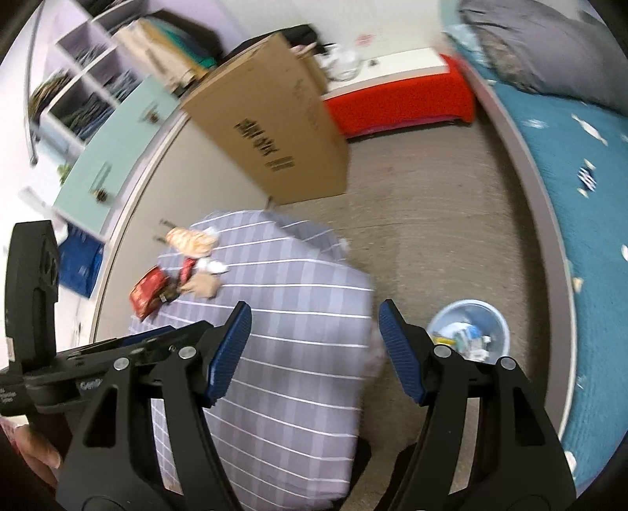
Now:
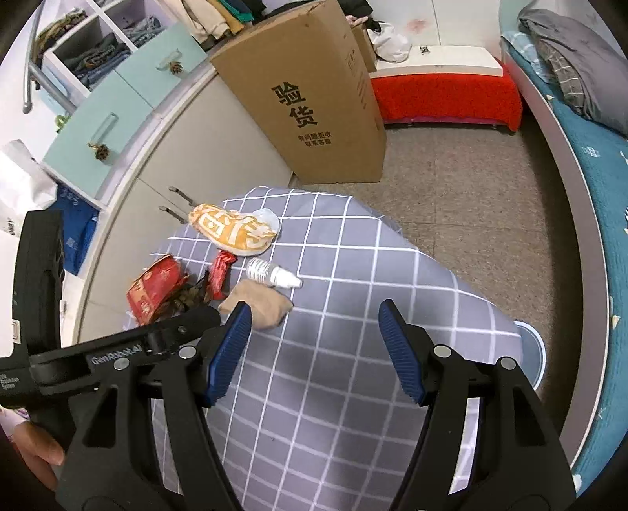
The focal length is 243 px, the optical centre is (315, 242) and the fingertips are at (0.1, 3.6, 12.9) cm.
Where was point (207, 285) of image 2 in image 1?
[179, 281]
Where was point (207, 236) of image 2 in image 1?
[177, 249]
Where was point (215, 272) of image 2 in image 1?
[183, 270]
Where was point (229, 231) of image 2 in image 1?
[188, 244]
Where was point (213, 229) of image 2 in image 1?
[179, 244]
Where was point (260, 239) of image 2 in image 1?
[206, 246]
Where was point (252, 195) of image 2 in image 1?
[208, 218]
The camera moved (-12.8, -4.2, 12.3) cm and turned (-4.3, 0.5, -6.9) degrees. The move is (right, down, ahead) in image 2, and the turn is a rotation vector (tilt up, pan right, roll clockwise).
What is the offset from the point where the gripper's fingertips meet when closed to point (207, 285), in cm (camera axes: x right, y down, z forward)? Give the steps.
Match in image 1: (179, 281)
Lens distortion: large, but it mostly cancels out here
Corrected for the turn = (179, 281) rotated by (4.3, -0.5, 6.9) degrees = (175, 246)
Parallax in y = 246 - 285 = -39 px
Pixels from centre = 246 - 242 = 4 px
Depth = (focal length × move down - pixels from centre × move ahead) / parallax = (243 × (-4.2) - 4 × 12.3) / (-39) = (-1020.6 - 49.2) / (-39) = -1069.8 / (-39) = 27.4 cm
Right of the camera ≈ -13.3 cm
Down from the camera ≈ 5.4 cm
From the fingertips = (right, down, depth) - fingertips = (-13.3, 5.4, 27.4) - (0.1, 3.6, 12.9) = (-13.4, 1.8, 14.5) cm
If I closed now, would that point be between the fingertips? no
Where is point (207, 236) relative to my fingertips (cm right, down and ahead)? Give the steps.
Match in image 1: (177, 249)
Lens distortion: too large to triangulate
Estimated depth ≈ 27.7 cm
Right of the camera ≈ -13.3 cm
Down from the camera ≈ -0.7 cm
From the fingertips = (right, down, depth) - fingertips = (-13.3, -0.7, 27.7) - (0.1, 3.6, 12.9) = (-13.4, -4.3, 14.8) cm
If I closed now, would that point be between the fingertips? no
